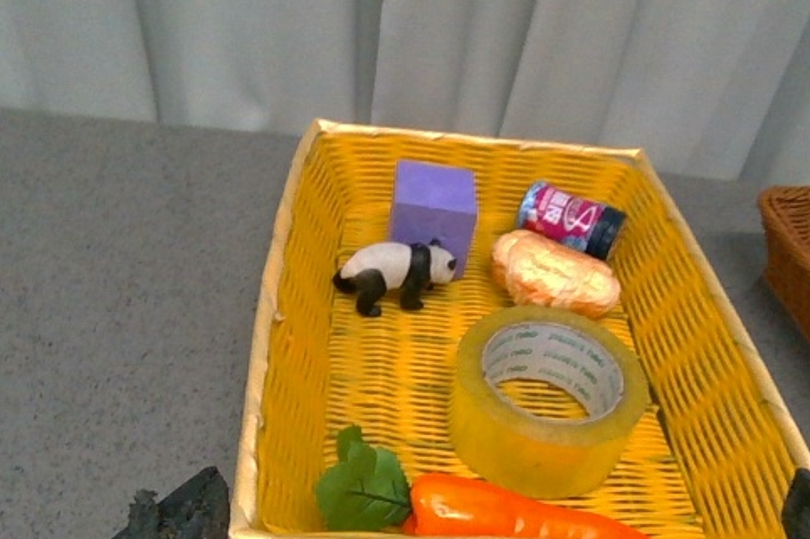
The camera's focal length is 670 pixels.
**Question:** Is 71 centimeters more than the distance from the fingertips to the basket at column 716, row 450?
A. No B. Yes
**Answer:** B

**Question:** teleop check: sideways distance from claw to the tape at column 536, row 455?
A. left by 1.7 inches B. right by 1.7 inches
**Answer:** B

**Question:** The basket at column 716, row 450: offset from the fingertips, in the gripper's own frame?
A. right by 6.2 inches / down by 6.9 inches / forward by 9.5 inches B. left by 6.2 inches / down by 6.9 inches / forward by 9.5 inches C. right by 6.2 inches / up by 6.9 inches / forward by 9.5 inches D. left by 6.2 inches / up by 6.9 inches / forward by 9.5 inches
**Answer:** A

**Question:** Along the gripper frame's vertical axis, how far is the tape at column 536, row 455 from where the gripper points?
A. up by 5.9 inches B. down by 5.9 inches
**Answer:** B

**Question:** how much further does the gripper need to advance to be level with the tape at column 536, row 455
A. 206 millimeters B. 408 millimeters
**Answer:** A

